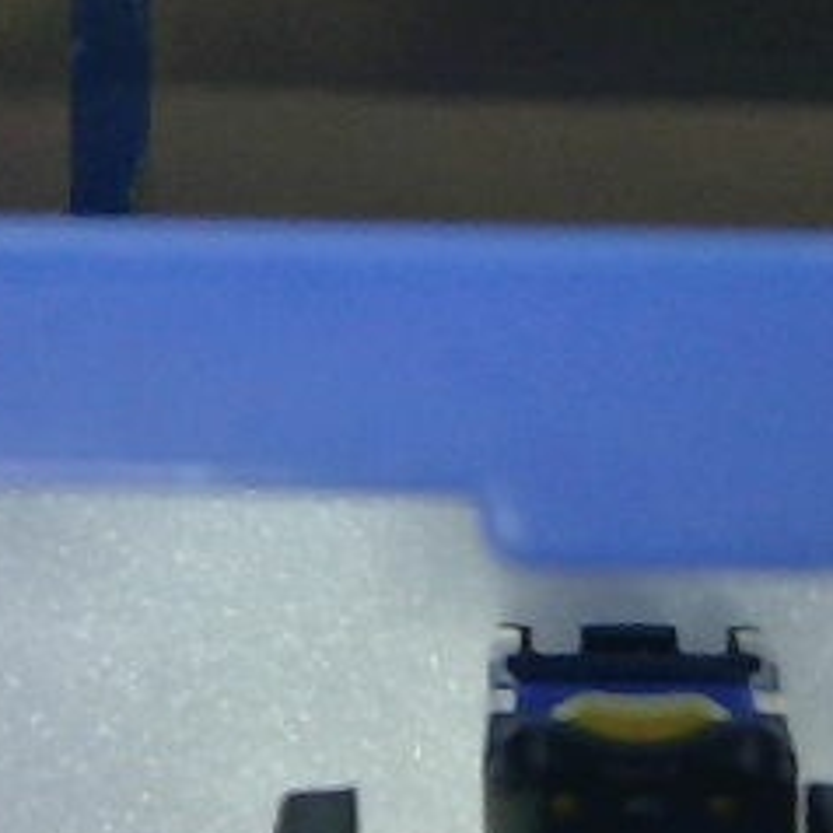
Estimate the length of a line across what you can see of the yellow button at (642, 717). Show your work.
Real size ≈ 1.6 cm
Endpoints: (558, 717), (726, 717)
Size in pixels = 726 - 558 = 168 px
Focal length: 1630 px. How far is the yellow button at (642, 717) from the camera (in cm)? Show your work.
Depth = focal length × real size / size in pixels = 1630 × 1.6 / 168 = 15.5 cm
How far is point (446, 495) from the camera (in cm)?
7.0
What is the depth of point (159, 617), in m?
0.188
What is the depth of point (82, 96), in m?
0.208
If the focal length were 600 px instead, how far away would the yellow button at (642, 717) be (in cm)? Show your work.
Depth = focal length × real size / size in pixels = 600 × 1.6 / 168 = 5.7 cm
